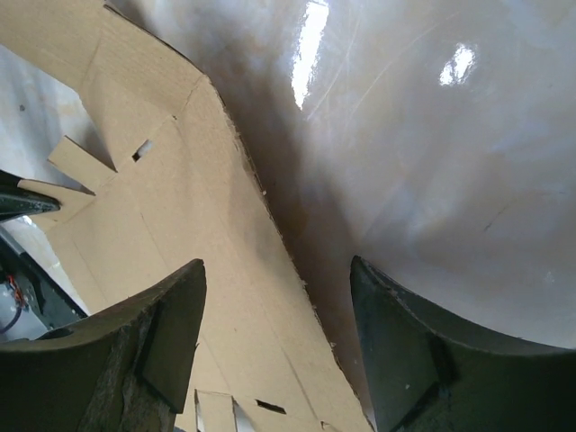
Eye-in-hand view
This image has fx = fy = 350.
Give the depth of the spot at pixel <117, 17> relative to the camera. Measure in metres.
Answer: approx. 0.159m
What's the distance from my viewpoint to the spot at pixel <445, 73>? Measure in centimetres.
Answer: approx. 10.5cm
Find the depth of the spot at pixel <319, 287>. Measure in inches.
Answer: approx. 6.7in
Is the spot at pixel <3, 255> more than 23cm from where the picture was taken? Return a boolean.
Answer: true
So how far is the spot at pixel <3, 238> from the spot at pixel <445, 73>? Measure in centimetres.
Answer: approx. 59.0cm
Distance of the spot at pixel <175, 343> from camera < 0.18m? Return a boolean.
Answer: true
